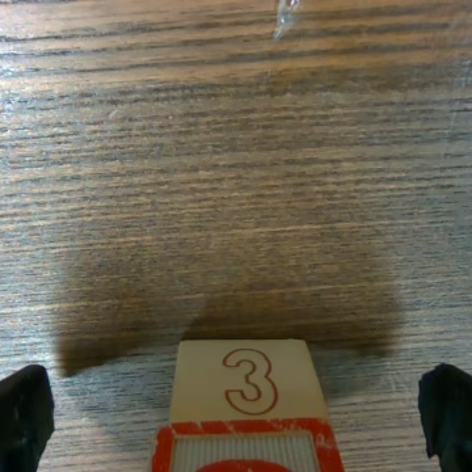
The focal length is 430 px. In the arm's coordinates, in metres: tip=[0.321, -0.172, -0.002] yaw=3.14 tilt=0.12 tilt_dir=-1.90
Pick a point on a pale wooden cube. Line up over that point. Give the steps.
Pale wooden cube: pixel (245, 392)
Spot straight below the gripper: (237, 361)
Offset right in the image: about 0.001 m
Offset up in the image: about 0.008 m (as if seen from straight overhead; perspective puts the point's pixel below the landing spot)
Image right, in the arm's axes = (cos(yaw), sin(yaw)) = (cos(3.14), sin(3.14)) = (-1.000, 0.002)
Image up, in the arm's axes = (-sin(yaw), cos(yaw)) = (-0.002, -1.000)
Move = offset right * image right + offset up * image up = 0.001 * (-1.000, 0.002) + 0.008 * (-0.002, -1.000) = (-0.001, -0.008) m
Target = tip + move = (0.321, -0.172) + (-0.001, -0.008) = (0.320, -0.180) m
Length of the move = sqrt((-0.001)^2 + (-0.008)^2) = 0.008 m
Lined up already (within 0.02 m)? 0.008 < 0.02, so yes
